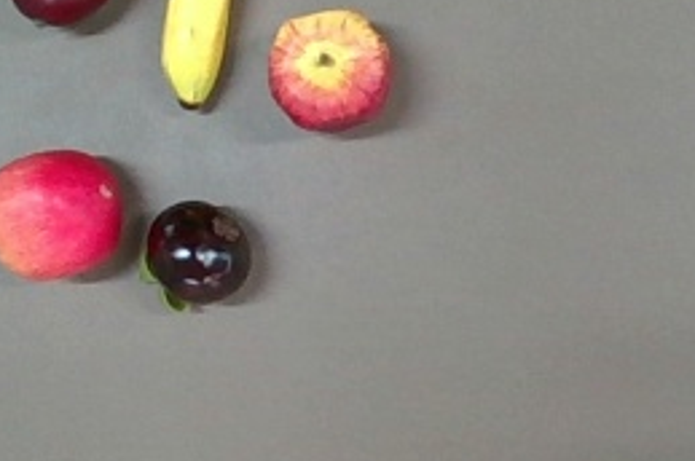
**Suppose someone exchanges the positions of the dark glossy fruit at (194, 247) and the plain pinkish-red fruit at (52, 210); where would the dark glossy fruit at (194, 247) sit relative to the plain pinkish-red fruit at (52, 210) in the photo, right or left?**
left

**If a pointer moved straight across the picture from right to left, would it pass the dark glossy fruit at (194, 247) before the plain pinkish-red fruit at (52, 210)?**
yes

